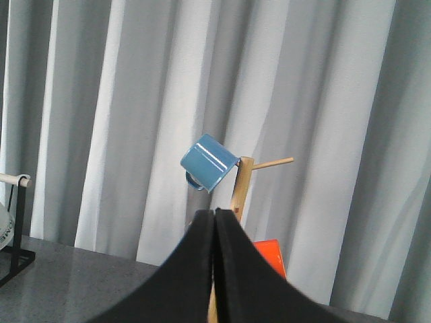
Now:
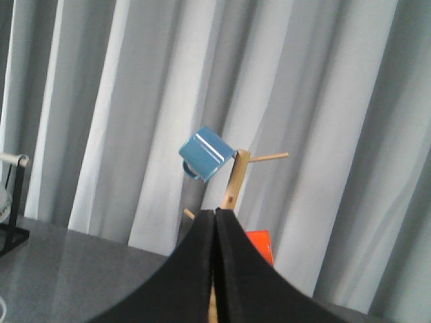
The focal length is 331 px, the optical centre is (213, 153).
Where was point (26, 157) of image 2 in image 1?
[27, 177]
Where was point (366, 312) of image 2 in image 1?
[386, 318]
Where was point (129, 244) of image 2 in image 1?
[137, 260]
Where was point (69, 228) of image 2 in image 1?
[76, 246]
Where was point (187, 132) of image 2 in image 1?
[189, 140]
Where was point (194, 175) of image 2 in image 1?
[198, 186]
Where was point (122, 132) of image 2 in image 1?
[123, 146]
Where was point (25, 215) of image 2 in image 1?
[31, 235]
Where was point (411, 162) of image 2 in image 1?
[422, 159]
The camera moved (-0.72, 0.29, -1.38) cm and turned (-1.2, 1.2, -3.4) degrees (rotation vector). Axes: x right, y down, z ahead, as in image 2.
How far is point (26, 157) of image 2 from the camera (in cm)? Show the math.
Same point in image 1: (27, 177)
Lens distortion: small
Without the rotation = (27, 177) rotated by (1.2, -1.2, 3.4) degrees = (17, 159)
Disparity in x = 17 − 26 = -9 px, too small to triangulate
Estimated depth ≈ 56.7 cm
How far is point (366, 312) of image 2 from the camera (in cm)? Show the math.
Same point in image 1: (386, 318)
Lens distortion: small
Without the rotation = (386, 318) rotated by (1.2, -1.2, 3.4) degrees = (366, 317)
Disparity in y = 317 − 312 = 5 px, too small to triangulate
Estimated depth ≈ 70.4 cm
